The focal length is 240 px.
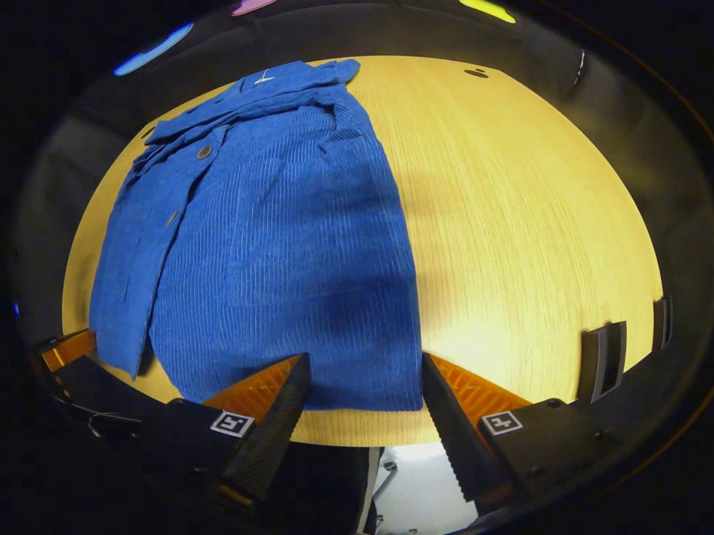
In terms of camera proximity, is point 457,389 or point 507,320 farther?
point 507,320

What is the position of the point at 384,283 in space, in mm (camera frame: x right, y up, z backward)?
(17, -11, -148)

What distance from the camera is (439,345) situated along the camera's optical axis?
14.0 cm

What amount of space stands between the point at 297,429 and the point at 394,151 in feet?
0.91

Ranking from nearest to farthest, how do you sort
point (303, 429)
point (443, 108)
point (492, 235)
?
point (303, 429) → point (492, 235) → point (443, 108)

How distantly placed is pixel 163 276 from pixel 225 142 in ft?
0.67

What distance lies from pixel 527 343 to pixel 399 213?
0.14 meters

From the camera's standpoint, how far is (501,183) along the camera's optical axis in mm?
178

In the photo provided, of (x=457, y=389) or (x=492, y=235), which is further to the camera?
(x=492, y=235)

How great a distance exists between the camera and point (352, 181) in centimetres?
17.7

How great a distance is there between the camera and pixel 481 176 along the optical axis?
0.597 feet

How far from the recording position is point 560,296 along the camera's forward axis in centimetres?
14.0

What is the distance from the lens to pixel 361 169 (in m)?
0.18

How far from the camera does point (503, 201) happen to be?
17.1 cm

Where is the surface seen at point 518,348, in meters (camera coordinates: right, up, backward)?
(0.115, -0.064, -0.132)

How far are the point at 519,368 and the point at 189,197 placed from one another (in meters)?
0.34

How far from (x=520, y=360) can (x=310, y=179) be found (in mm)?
230

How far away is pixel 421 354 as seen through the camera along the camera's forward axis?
133 millimetres

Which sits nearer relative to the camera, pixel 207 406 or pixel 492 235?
pixel 207 406

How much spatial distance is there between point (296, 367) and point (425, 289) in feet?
0.33

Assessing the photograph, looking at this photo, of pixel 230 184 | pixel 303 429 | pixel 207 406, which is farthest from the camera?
pixel 230 184

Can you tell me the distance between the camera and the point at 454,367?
0.12 meters

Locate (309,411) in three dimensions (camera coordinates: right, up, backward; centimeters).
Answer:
(-3.4, -11.4, -13.6)
